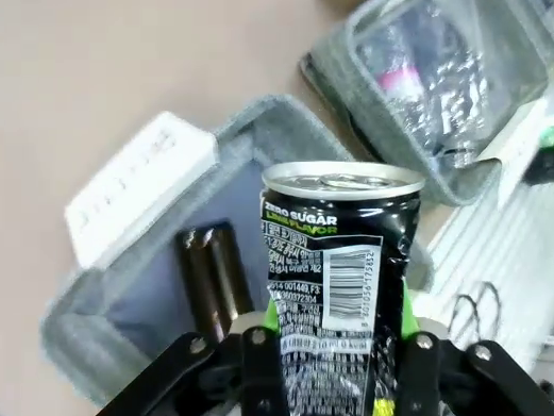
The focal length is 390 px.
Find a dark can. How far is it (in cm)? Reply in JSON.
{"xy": [337, 219], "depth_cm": 10.2}
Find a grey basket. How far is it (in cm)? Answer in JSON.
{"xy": [115, 317], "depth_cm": 32.2}
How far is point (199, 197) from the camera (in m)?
0.359
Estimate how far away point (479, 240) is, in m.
0.658
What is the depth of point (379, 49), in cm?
43.3
